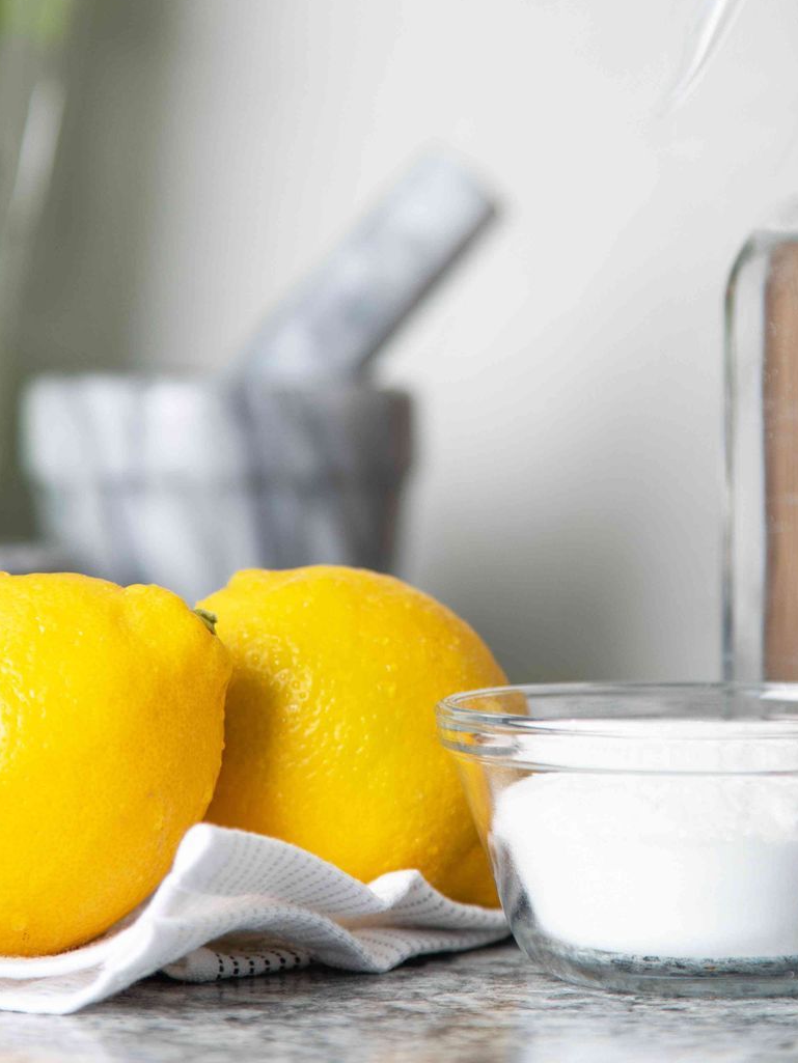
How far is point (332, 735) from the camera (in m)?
0.761
